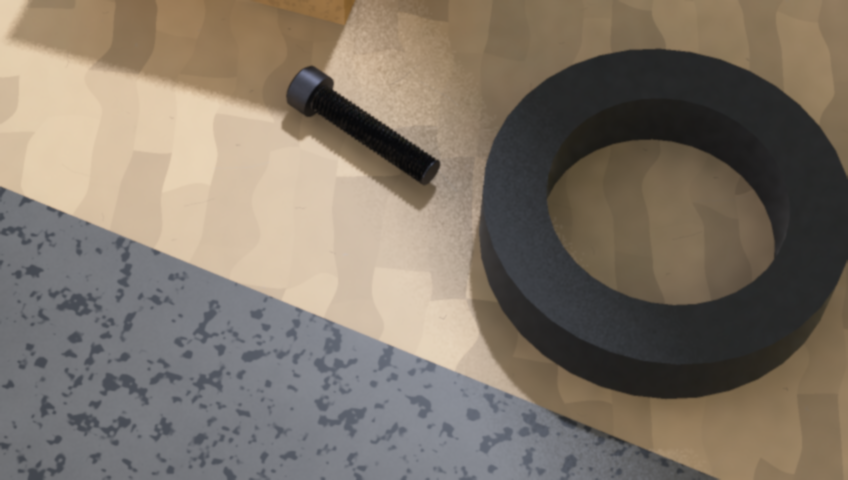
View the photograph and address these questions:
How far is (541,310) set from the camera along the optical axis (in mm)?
518

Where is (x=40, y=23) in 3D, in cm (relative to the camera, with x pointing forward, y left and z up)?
(59.8, 13.3, 7.5)

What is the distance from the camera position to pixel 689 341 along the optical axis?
20.21 inches

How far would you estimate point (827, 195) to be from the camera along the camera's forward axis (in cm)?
54.1

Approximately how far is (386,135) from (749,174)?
120 millimetres

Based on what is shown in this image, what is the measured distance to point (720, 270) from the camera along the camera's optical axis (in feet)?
1.817

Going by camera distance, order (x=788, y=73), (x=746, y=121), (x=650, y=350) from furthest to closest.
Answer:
1. (x=788, y=73)
2. (x=746, y=121)
3. (x=650, y=350)

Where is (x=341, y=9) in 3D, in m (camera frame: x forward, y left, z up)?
(0.593, 0.028, 0.079)

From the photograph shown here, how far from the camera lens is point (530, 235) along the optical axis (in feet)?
1.742

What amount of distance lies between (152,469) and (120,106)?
133 millimetres

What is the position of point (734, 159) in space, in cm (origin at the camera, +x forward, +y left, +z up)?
(56.9, -10.2, 2.7)

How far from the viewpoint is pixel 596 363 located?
521mm

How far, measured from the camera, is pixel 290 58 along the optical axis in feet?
1.945

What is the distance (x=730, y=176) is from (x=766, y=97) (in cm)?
3.0

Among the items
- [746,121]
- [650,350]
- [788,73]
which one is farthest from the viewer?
[788,73]

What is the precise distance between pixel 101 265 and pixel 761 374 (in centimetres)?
21.0

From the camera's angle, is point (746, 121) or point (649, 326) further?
point (746, 121)

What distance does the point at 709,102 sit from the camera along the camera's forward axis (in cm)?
55.8

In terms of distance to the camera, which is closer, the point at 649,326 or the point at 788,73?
the point at 649,326

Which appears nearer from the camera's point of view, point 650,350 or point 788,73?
point 650,350

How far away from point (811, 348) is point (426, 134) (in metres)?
0.144

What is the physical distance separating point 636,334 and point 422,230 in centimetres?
8.4

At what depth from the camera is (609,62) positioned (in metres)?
0.565
